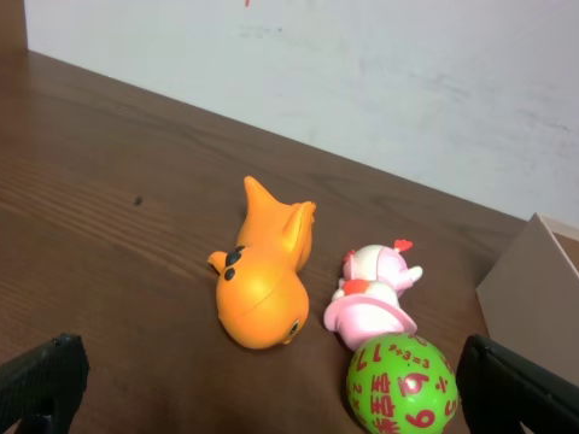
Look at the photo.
If a vertical crop line were drawn between the green ball and the orange toy animal, which side, right or left, should you keep to retain the orange toy animal?
1) right
2) left
2
If y grows downward from the top of the photo, does the green ball have a smaller y than the orange toy animal?
1) yes
2) no
2
If the photo is cropped starting at the lower edge, would the orange toy animal be removed before the green ball?
1) no
2) yes
1
If the green ball tows the orange toy animal behind it, which way is the pair heading in the image, left or right?
1) right
2) left
1
